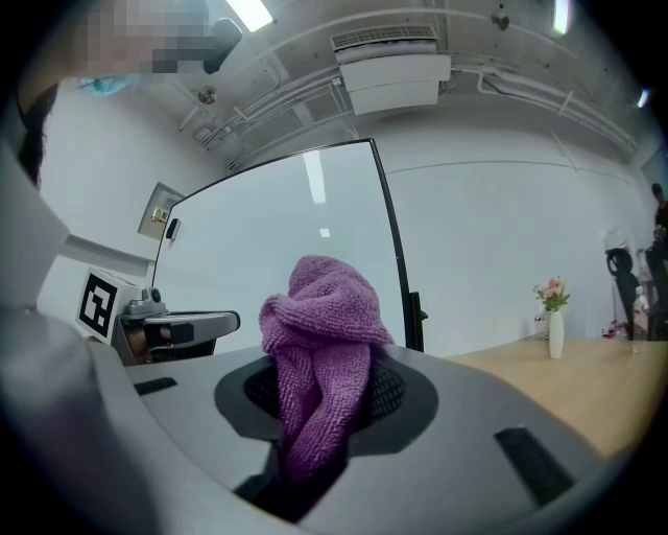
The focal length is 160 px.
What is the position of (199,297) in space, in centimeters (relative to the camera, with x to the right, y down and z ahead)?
(-48.8, 13.5, 49.0)

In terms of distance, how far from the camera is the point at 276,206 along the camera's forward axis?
0.51 meters

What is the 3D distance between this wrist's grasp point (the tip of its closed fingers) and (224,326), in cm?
11.5

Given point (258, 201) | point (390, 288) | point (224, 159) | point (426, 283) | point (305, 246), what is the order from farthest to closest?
point (224, 159) > point (426, 283) > point (258, 201) > point (305, 246) > point (390, 288)

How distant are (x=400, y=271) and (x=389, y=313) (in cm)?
10.7

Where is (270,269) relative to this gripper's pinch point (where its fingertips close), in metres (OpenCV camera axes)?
(-0.167, -0.031, 0.348)

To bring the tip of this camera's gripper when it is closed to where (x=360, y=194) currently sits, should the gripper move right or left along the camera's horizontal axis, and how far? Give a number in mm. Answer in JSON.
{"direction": "right", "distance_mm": 102}

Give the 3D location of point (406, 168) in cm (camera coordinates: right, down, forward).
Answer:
(63.6, -76.5, 111.3)

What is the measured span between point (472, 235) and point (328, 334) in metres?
1.26

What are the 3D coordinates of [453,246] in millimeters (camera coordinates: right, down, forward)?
(815, -102, 876)

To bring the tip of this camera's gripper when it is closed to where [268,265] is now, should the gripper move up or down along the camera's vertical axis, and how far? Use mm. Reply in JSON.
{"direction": "up", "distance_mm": 40}

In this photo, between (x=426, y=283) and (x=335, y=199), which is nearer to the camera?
(x=335, y=199)

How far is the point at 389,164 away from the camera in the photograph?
1.18 meters

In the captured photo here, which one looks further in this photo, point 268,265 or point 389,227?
point 268,265

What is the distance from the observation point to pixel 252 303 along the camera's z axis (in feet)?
1.44

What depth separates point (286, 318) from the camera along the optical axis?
0.06 metres

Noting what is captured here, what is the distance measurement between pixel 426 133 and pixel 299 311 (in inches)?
74.46

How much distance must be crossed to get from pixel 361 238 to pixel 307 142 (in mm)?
1766

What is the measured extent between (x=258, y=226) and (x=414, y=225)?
38.38 inches

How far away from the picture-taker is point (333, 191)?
18.74 inches

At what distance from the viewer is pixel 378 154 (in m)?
0.47

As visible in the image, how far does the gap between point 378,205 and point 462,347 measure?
3.189 ft

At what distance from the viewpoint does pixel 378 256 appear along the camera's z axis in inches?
15.42

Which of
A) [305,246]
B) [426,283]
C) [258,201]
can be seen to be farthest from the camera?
[426,283]

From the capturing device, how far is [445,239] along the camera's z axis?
35.61 inches

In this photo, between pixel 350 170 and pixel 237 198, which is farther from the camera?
pixel 237 198

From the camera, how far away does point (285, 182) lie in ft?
1.75
